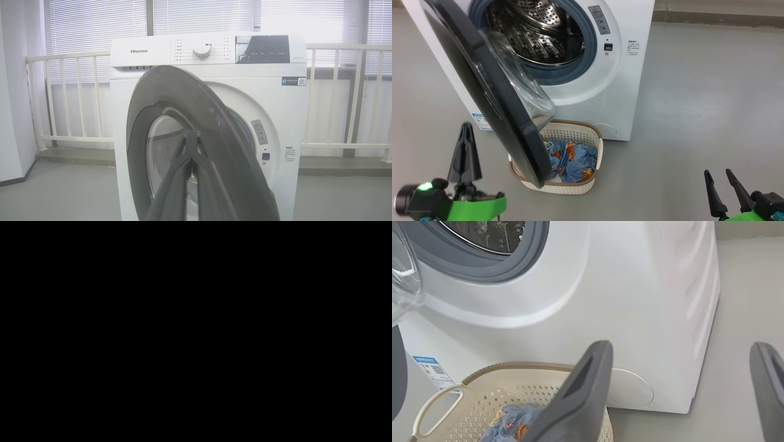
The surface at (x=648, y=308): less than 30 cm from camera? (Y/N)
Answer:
N.
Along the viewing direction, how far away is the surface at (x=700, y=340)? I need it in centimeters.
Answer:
68.8
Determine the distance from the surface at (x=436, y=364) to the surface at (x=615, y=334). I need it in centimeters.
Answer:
46.0
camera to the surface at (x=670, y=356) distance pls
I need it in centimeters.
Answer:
53.9
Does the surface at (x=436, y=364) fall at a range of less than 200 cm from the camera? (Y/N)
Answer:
Y.
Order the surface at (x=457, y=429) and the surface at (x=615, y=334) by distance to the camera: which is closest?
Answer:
surface at (x=615, y=334)
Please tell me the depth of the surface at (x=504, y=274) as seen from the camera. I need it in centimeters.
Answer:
59.6
